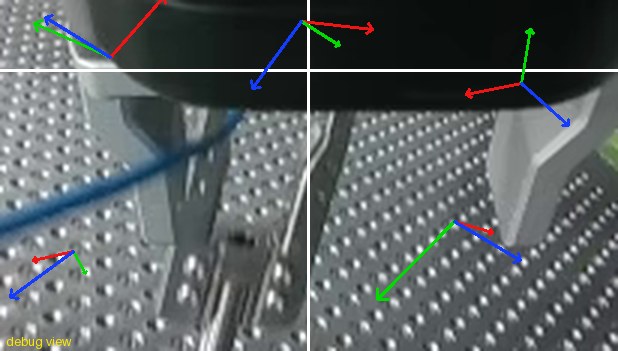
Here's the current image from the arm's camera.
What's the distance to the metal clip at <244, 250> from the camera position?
Somewhere near 19.1 cm.
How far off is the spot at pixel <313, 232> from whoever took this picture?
Its depth is about 19.3 cm.
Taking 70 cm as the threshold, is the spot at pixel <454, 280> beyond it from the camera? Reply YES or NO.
NO
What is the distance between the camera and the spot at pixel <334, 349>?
Around 37.5 cm.
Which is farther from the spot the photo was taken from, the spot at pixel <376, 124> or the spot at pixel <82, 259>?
Farther: the spot at pixel <376, 124>
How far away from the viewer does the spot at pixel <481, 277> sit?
Maybe 46.0 cm.
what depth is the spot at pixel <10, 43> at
Around 57.2 cm.
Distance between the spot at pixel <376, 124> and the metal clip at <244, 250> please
Around 42.1 cm, point to point.
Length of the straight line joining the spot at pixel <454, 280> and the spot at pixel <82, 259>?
My estimate is 18.1 cm.
